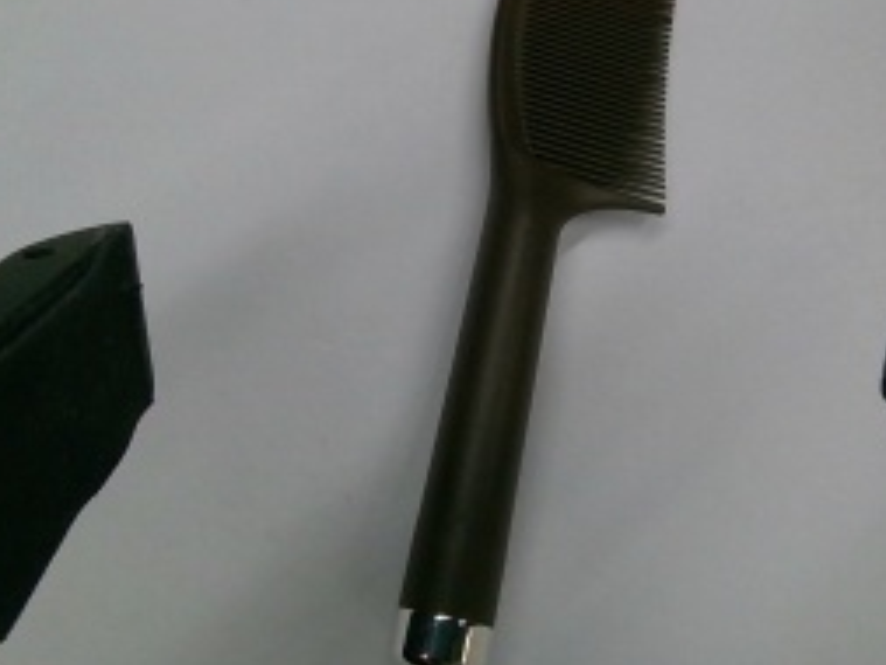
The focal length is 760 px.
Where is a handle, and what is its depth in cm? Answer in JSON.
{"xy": [457, 561], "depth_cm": 14.5}
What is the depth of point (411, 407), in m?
0.17
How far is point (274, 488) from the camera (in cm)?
16.4
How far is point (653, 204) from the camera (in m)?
0.20
